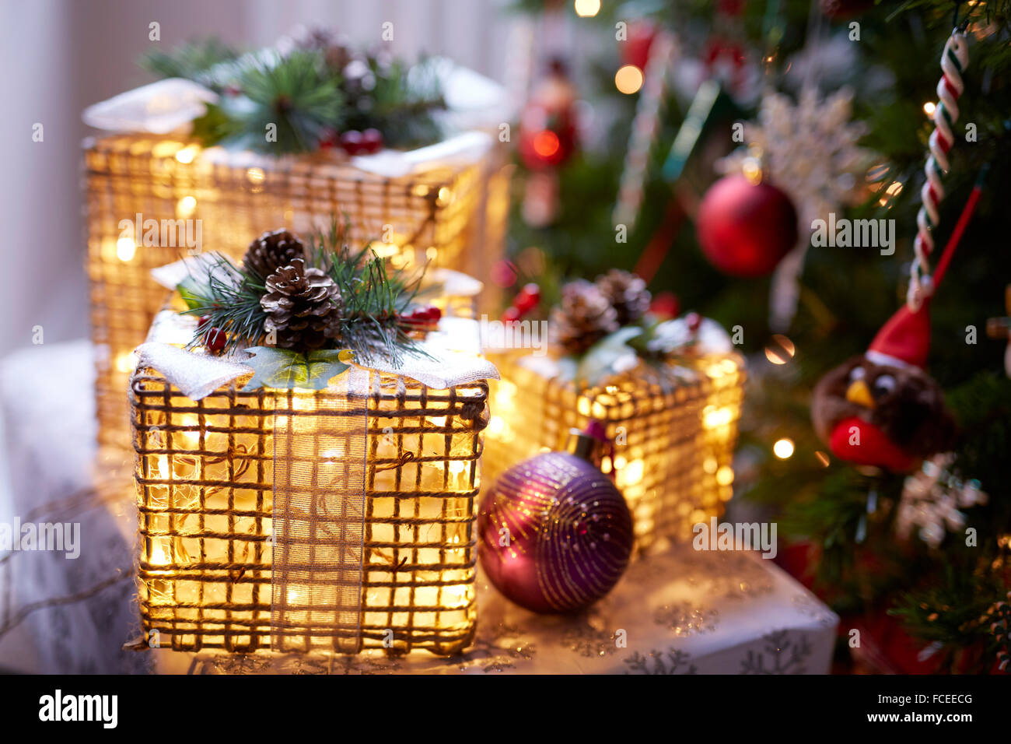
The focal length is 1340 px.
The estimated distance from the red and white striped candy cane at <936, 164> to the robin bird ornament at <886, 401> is 117 mm.
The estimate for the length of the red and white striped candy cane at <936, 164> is 136 mm.
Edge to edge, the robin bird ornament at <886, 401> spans 71 mm.
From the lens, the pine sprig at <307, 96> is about 721 mm away.
